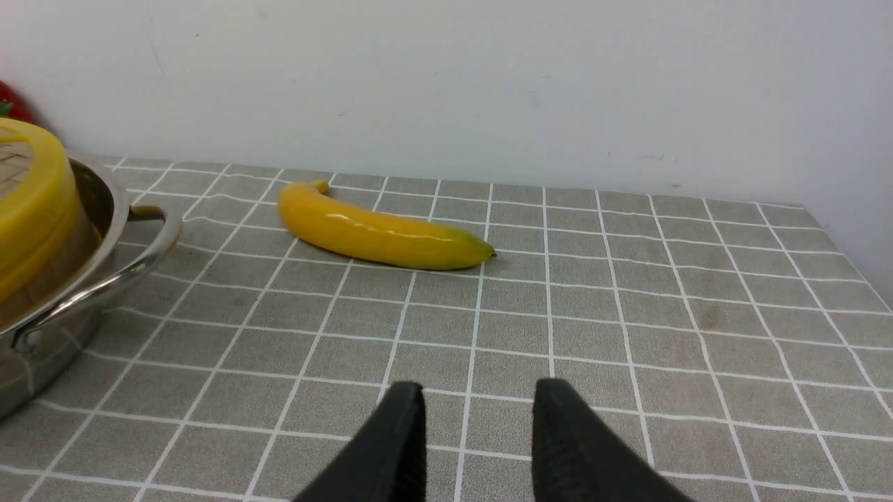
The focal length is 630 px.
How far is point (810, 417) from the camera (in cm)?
34.3
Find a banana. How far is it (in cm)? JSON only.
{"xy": [380, 233], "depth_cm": 44.0}
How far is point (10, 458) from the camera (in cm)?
30.3
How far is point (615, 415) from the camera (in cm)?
34.0
